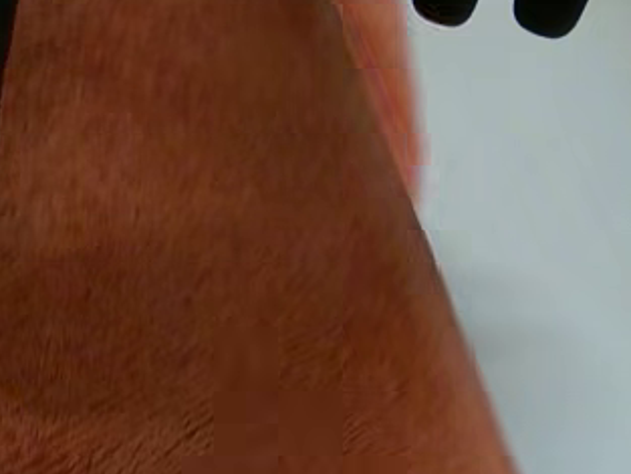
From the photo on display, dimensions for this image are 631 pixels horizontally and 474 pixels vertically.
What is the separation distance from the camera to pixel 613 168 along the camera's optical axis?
396 mm

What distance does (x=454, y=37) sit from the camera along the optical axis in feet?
1.249

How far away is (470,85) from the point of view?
36.2cm

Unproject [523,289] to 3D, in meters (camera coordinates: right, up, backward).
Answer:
(0.078, -0.020, -0.297)

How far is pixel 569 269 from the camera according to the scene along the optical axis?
32.2 cm

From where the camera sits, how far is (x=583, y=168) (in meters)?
0.378

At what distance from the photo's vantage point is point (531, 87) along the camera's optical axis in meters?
0.395

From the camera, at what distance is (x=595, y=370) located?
0.294 metres

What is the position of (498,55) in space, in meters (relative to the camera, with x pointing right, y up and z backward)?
(0.092, 0.091, -0.396)

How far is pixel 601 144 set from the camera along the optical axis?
0.403m

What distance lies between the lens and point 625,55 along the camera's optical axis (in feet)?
1.626
